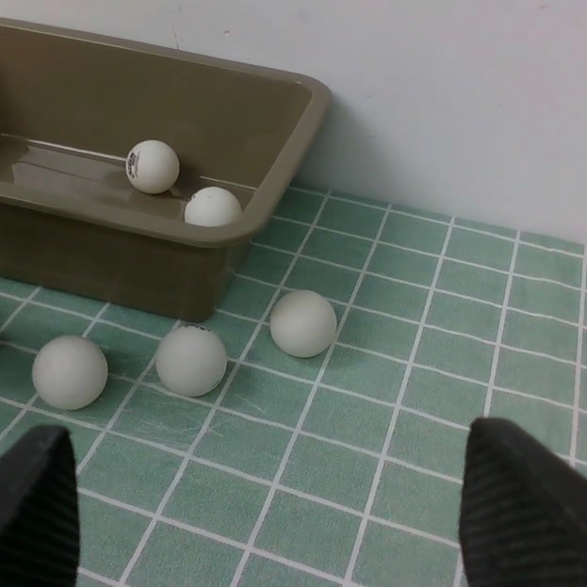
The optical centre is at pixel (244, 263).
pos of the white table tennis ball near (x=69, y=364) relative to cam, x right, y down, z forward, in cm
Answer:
-9.3, 5.4, 45.3
